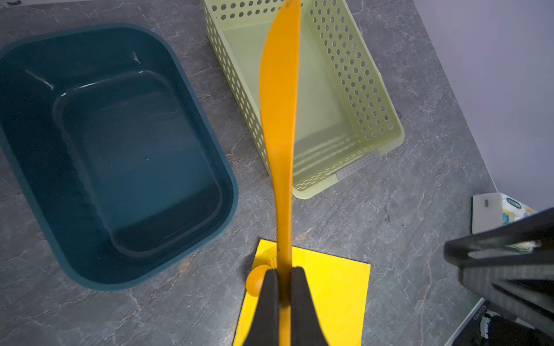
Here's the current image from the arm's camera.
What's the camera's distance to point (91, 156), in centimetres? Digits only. 23.5
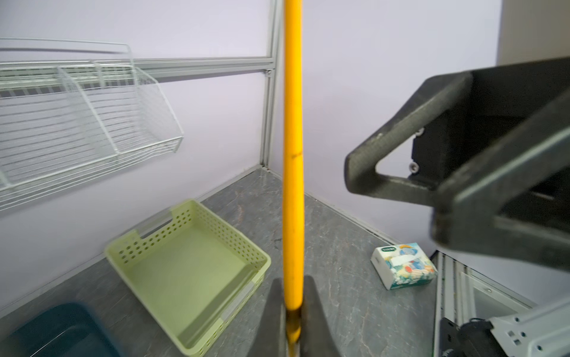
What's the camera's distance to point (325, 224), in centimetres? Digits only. 67.6
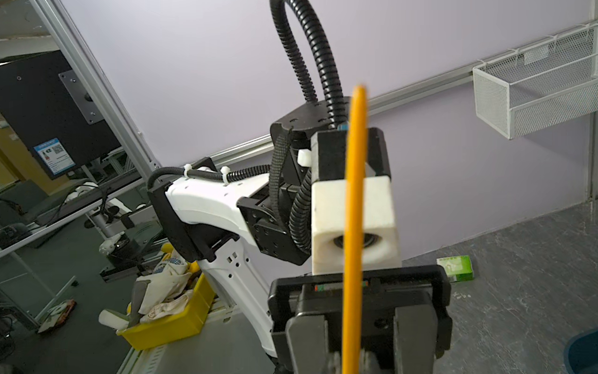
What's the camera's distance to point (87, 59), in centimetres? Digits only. 70.4
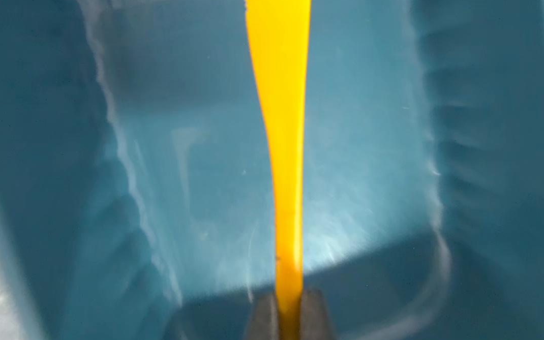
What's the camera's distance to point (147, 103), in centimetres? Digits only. 14.7
